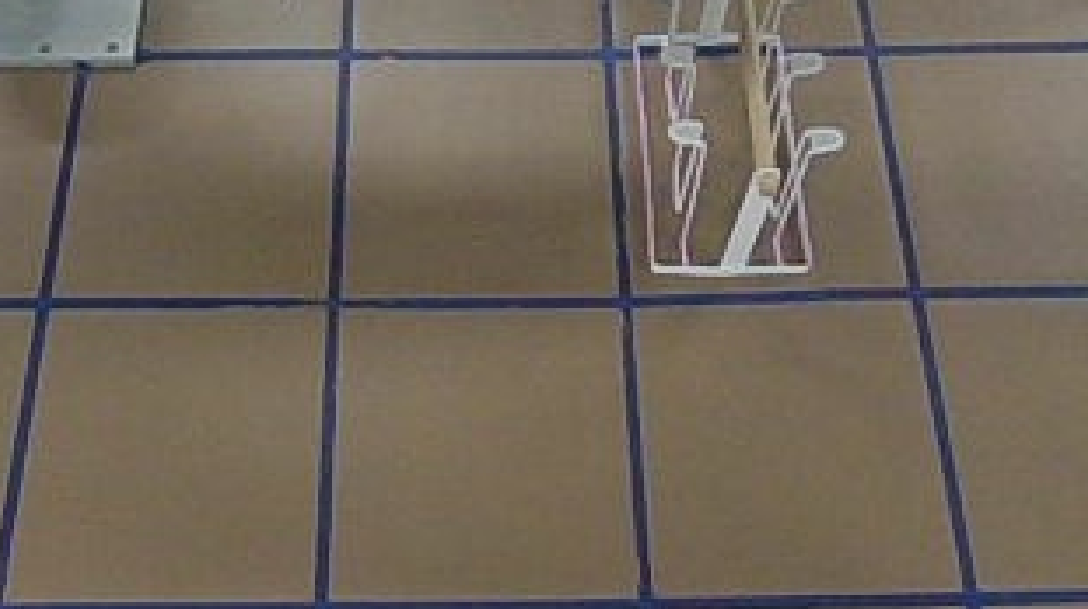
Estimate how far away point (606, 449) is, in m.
1.002
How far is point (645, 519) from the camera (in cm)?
97.3
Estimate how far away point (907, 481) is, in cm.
98.4
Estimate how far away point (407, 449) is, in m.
1.002
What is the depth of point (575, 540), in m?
0.965
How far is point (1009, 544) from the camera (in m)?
0.962
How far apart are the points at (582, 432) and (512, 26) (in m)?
0.381
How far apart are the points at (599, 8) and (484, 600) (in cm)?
53.3
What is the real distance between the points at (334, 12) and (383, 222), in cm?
22.2
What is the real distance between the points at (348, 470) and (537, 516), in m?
0.149
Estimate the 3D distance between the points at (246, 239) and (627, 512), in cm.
38.2
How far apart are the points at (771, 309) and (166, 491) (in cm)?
50.0
